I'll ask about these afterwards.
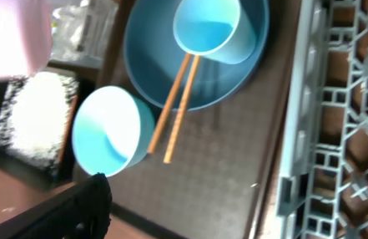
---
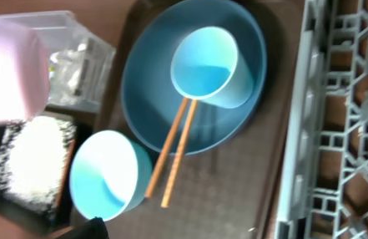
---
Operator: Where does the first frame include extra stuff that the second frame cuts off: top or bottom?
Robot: Bottom
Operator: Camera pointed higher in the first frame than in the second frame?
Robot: No
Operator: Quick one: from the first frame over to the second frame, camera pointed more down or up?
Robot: Up
